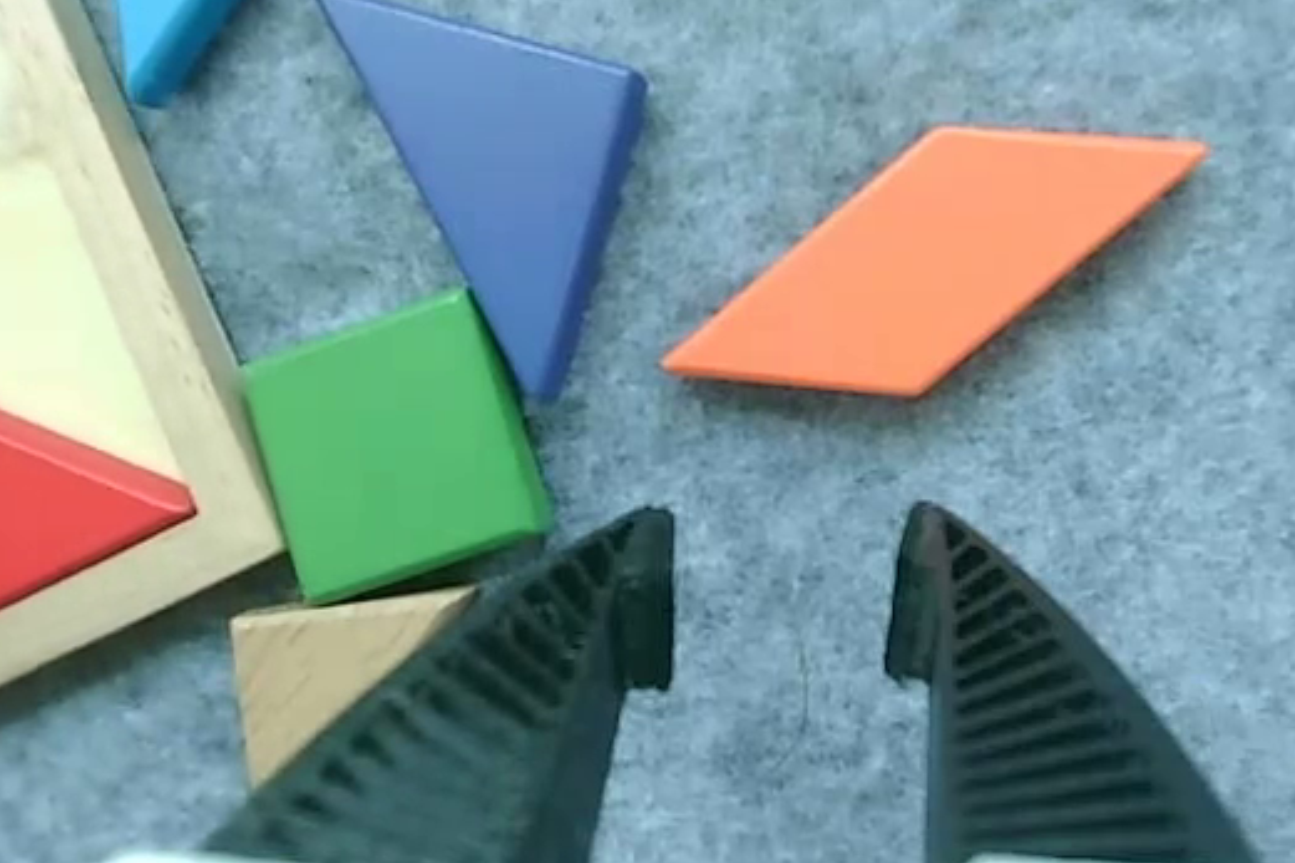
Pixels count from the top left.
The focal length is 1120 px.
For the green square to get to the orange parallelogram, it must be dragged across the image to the right.
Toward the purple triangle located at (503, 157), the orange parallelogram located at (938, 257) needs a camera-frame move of 6.0 cm to the left, 1.4 cm up and 0.6 cm forward.
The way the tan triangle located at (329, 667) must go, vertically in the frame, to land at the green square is up.
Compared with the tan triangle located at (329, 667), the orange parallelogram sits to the right in the photo.
